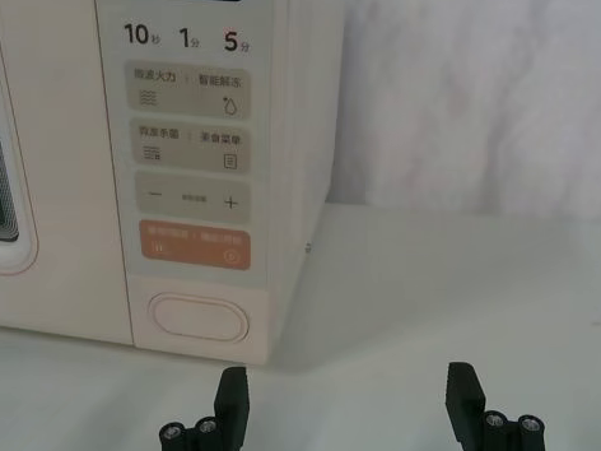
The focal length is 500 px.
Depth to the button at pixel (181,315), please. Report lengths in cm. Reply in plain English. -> The button at pixel (181,315) sits 27.8 centimetres from the camera.
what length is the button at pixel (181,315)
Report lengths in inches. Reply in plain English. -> In the real world, the longest dimension of the button at pixel (181,315) is about 2.2 inches.
